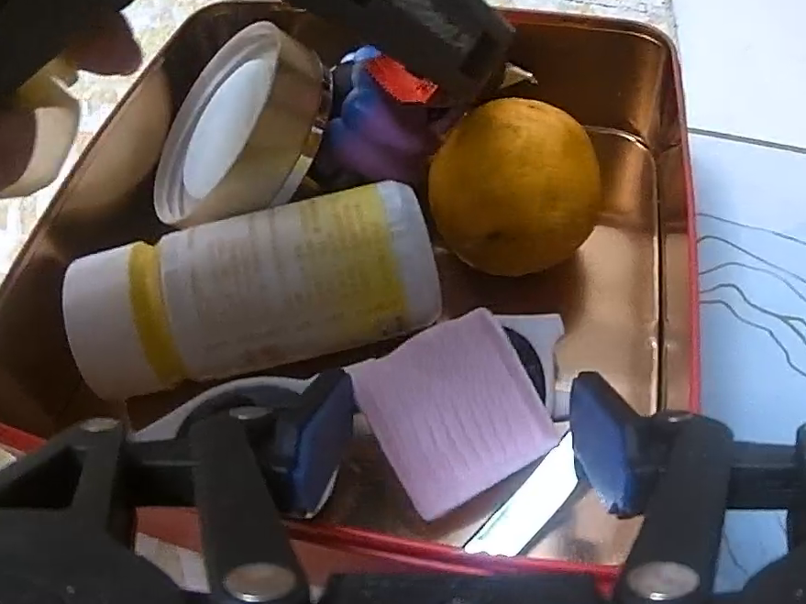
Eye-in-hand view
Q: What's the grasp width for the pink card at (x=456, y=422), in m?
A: 0.041 m
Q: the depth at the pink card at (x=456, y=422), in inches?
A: 6.5 in
